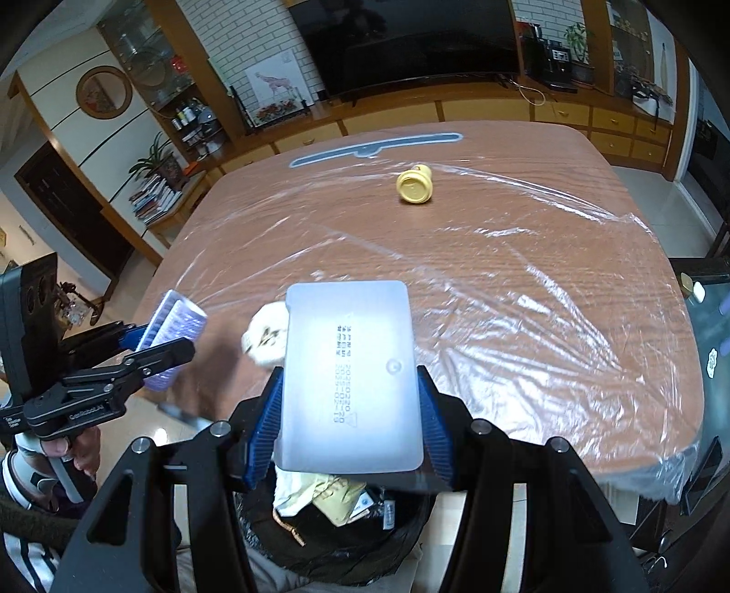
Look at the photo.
Give the 3D distance separating the crumpled off-white wad near (265,335) and point (171,367). In mm, please. Answer in JSON.
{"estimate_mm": 78}
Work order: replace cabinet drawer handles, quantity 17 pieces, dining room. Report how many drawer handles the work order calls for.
The work order calls for 17 drawer handles.
In terms of distance from the camera, does the crumpled off-white wad near (265,335) exceed the point near (349,374)? Answer in JSON.
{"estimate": true}
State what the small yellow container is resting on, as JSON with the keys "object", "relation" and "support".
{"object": "small yellow container", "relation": "on", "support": "plastic-covered table"}
So which is further, point (390,91) or point (249,486)? Answer in JSON.
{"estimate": "point (390,91)"}
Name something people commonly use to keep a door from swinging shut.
A doorstop
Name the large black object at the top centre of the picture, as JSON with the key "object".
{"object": "television"}
between point (256,172) and the point near (175,319) which is further from camera
Answer in JSON.
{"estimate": "point (256,172)"}
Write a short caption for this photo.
Gripper holding a translucent container over a bin
